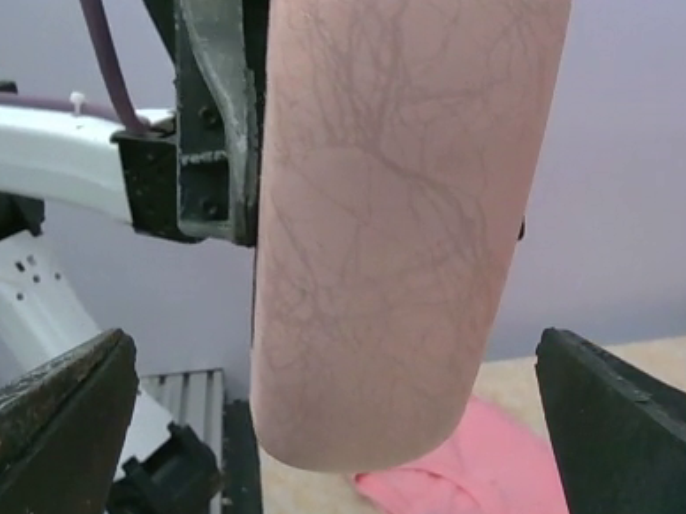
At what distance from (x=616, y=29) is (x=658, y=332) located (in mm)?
435

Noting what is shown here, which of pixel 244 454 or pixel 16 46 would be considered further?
pixel 244 454

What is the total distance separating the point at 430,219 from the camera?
0.15 m

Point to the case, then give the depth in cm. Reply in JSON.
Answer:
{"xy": [403, 158], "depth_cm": 14.0}

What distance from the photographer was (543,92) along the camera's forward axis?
141 millimetres

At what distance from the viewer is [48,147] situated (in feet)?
1.33

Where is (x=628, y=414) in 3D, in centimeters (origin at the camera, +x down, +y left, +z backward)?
(2.3, -4.3, -10.2)

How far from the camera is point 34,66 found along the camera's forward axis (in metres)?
0.69

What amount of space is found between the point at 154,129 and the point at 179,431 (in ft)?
0.92

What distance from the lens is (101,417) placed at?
0.13 m

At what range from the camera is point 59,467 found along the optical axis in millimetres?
109

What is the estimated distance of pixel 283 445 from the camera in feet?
0.62

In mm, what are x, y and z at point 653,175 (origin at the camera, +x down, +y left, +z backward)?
(-102, -389, -856)

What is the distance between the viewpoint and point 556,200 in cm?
85.3

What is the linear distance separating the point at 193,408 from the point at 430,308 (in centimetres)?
70.5

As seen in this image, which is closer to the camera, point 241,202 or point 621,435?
point 621,435

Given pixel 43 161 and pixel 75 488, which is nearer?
pixel 75 488

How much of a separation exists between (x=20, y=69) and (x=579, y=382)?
70.1 centimetres
